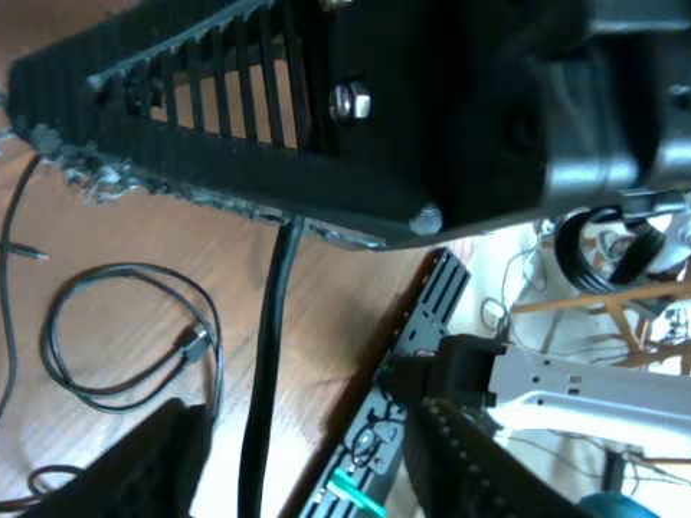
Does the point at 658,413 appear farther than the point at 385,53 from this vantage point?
Yes

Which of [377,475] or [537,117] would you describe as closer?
[537,117]

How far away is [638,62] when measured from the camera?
0.211ft

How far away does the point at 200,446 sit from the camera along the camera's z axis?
0.07m

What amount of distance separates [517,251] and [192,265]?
2038mm

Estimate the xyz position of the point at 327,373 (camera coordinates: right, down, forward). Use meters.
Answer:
(-0.021, 0.128, 0.525)

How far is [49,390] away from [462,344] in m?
0.36

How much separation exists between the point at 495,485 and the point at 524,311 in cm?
227.8

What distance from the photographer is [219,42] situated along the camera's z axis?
0.296 ft

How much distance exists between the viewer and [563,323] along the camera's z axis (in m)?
2.26

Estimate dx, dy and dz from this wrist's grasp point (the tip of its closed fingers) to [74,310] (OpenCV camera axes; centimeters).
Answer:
(-22.4, 1.0, 28.7)

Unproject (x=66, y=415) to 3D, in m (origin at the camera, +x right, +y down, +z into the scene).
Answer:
(-0.230, 0.129, 0.366)

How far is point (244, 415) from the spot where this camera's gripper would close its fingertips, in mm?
395

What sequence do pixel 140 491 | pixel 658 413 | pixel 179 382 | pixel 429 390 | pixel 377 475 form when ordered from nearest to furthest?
pixel 140 491
pixel 658 413
pixel 179 382
pixel 429 390
pixel 377 475

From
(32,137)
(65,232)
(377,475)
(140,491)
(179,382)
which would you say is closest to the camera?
(140,491)

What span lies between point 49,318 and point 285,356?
22.9 cm

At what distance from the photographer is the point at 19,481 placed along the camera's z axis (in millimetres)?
339

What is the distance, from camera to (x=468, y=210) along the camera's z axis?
0.08 metres

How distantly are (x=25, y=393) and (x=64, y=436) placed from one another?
1.85 inches

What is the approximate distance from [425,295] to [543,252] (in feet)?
6.46

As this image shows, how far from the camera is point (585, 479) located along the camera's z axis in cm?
223.5

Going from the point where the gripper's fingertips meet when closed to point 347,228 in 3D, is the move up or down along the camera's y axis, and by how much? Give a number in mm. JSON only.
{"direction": "up", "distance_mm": 40}

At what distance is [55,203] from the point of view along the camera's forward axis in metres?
0.39

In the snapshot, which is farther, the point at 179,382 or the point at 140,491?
the point at 179,382

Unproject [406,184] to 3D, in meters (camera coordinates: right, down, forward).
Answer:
(0.011, -0.013, 0.085)

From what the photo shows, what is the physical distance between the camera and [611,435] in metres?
0.37

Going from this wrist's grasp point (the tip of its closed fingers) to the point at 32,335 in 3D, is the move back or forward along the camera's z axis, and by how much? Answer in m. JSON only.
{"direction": "forward", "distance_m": 0.266}
